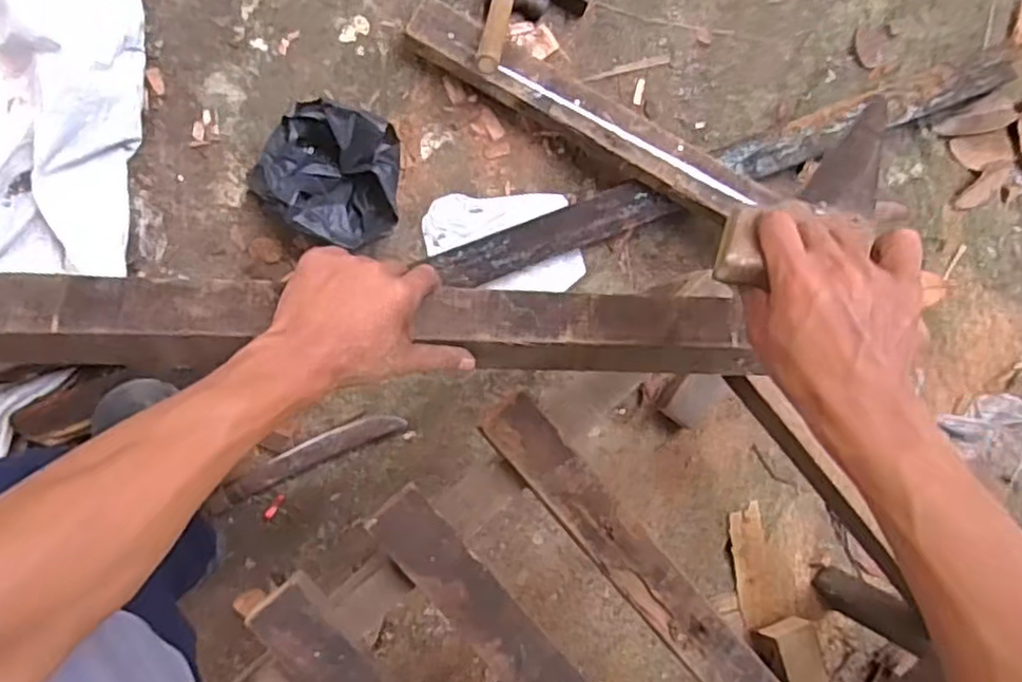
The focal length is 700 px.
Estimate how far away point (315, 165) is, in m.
0.85
